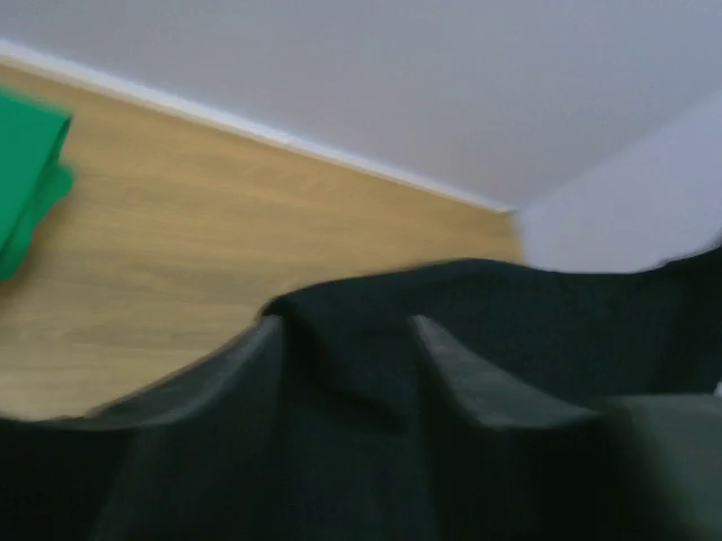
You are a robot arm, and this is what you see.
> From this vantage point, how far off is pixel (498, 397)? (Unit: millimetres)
79mm
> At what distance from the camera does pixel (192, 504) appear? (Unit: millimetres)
71mm
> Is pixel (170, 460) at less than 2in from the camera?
no
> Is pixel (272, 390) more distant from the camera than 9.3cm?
yes
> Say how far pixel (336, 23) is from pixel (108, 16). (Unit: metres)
0.238m
